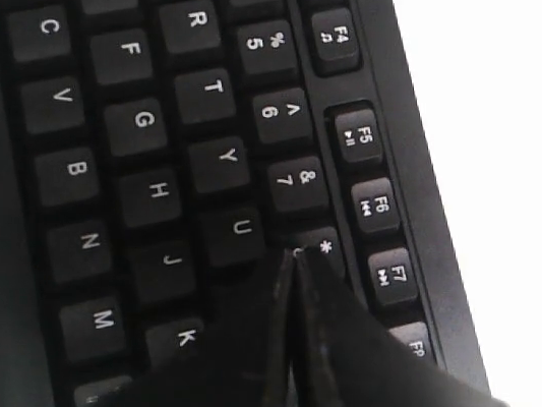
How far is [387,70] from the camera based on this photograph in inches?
5.39

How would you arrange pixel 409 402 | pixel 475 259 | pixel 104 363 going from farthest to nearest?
pixel 475 259 > pixel 104 363 > pixel 409 402

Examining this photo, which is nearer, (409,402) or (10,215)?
(409,402)

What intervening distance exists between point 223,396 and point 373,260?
0.260 ft

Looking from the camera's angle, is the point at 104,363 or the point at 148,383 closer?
the point at 148,383

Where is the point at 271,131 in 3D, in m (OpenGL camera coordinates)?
(0.000, 0.019, -0.131)

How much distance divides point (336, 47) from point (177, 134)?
1.92 inches

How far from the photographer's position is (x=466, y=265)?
6.22 inches

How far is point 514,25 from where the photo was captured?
163 mm

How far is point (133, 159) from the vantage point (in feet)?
0.428

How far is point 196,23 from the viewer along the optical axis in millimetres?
132

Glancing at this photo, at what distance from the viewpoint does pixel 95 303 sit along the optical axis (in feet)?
0.415

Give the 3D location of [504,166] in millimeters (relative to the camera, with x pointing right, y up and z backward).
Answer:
(76, 12, -161)

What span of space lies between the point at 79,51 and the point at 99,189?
1.46 inches

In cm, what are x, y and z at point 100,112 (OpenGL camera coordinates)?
(-4.4, 2.4, -13.1)

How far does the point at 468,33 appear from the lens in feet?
0.530

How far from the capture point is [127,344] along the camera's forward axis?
12.7cm

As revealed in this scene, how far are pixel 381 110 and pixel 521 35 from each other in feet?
0.219

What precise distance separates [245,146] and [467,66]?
0.269ft

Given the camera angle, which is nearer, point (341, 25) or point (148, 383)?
point (148, 383)

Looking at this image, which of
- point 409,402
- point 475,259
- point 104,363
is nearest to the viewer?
point 409,402

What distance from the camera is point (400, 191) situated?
0.441 ft
